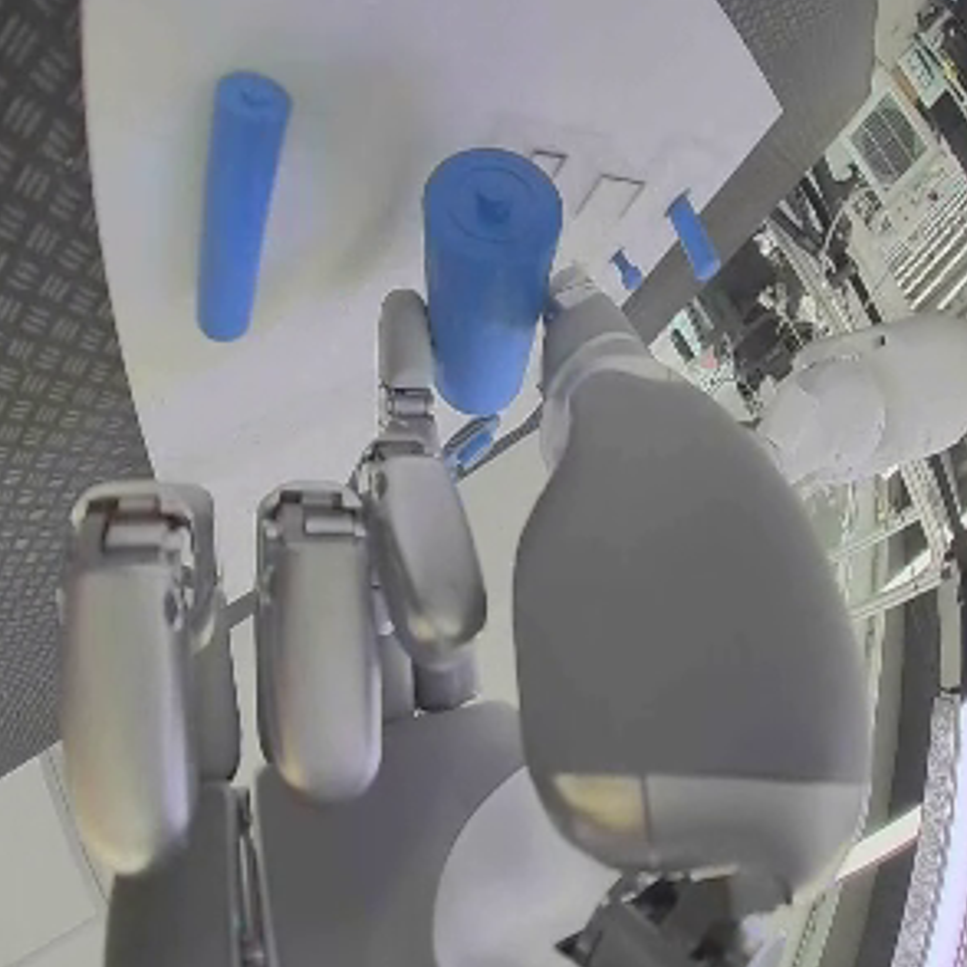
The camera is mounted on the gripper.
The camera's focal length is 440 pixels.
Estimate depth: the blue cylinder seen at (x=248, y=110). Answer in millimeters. 63 mm.
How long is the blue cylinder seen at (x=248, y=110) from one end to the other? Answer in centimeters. 5.0 cm.
